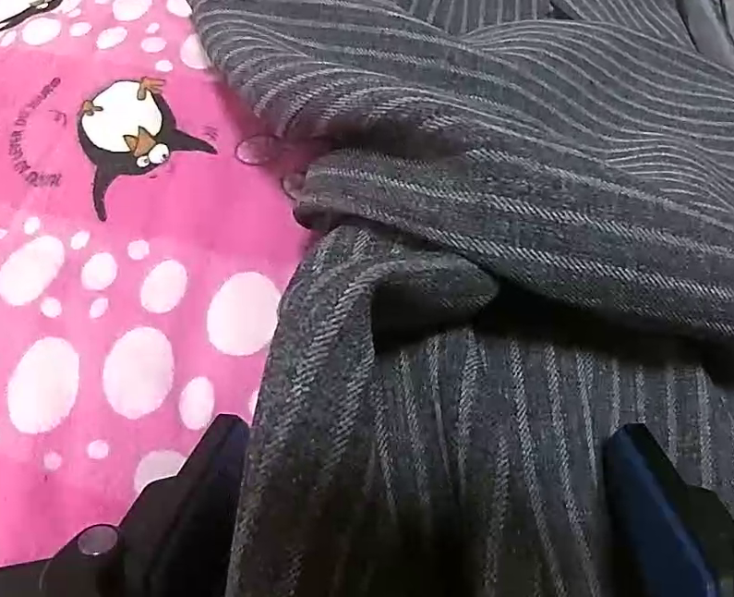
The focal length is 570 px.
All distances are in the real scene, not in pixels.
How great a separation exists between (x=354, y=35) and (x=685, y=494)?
5.39 inches

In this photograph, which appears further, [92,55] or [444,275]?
[92,55]

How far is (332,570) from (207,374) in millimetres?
51

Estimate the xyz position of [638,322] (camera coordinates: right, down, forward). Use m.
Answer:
(0.056, 0.005, 0.109)

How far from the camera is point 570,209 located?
107 mm

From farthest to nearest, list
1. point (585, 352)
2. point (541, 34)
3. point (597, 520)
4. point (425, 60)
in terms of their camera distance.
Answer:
point (541, 34) → point (425, 60) → point (585, 352) → point (597, 520)

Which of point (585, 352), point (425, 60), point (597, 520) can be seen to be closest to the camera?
point (597, 520)

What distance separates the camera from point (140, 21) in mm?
188

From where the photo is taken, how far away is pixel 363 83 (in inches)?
4.95

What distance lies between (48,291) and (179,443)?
0.05 metres

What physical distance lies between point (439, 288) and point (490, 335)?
1.7 cm

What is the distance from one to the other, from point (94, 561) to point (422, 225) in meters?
0.08

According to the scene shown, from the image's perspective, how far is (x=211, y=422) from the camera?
11.2cm

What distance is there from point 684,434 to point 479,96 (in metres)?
0.10

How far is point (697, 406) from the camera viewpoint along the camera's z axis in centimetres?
11.1

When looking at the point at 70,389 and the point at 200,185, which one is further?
the point at 200,185

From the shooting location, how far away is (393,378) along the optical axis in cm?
11.3

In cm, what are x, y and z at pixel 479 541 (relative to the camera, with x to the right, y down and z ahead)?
(2.0, 4.4, 9.5)

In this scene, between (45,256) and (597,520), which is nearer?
(597,520)

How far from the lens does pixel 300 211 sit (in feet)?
0.44

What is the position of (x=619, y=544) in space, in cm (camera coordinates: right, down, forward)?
(4.6, 4.7, 9.2)

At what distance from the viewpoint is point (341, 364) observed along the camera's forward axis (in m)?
0.10

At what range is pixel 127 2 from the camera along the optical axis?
194 mm
